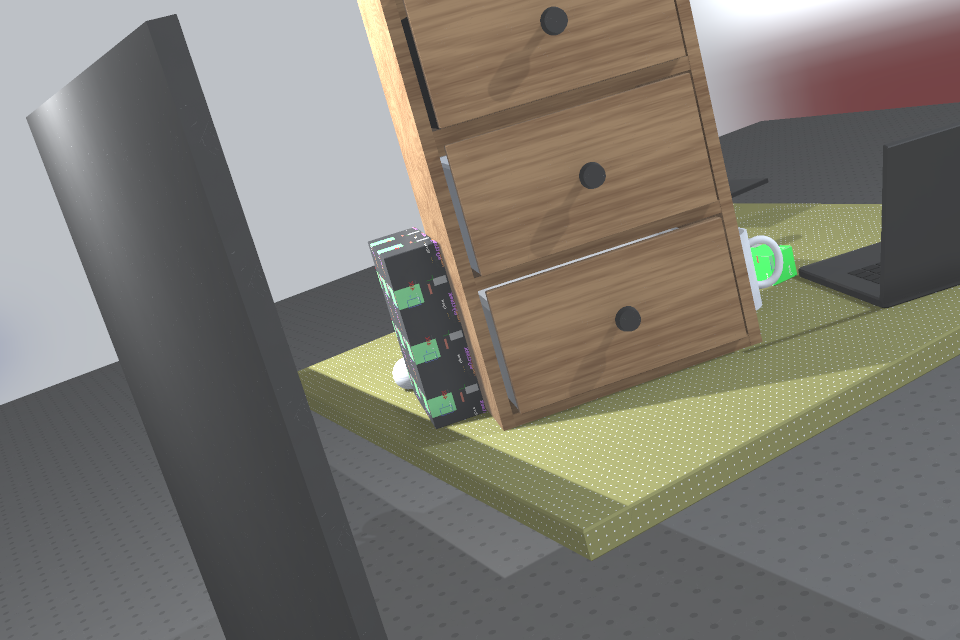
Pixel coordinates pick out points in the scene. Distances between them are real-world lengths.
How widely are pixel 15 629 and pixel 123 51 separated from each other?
2267mm

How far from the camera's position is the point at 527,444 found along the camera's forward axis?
1.077 m

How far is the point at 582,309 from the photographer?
111.1 cm

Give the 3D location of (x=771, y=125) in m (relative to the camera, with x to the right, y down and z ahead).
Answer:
(1.971, -1.315, 7.009)

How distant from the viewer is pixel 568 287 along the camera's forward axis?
3.618 feet

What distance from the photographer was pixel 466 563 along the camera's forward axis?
2269 millimetres

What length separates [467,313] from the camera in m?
1.117

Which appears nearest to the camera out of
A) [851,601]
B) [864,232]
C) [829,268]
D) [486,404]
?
[486,404]

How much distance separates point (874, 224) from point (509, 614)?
101.7 cm

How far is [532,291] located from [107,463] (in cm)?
302.5

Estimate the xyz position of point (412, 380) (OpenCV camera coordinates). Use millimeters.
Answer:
(-85, 76, 1302)

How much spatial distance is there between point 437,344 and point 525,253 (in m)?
0.163

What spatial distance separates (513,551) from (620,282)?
4.178 feet

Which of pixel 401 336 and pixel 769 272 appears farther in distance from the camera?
pixel 769 272

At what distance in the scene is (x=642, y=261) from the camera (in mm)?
1115

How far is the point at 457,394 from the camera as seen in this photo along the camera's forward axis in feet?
3.910

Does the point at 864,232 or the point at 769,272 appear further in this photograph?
the point at 864,232

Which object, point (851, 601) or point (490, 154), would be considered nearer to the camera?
point (490, 154)

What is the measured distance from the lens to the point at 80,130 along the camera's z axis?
1.038 metres

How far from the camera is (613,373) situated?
1.133m

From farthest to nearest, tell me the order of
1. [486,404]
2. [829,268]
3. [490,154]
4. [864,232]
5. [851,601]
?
[851,601]
[864,232]
[829,268]
[486,404]
[490,154]

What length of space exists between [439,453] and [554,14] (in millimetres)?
471

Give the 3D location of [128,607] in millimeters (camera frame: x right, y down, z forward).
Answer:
(-856, 700, 2525)
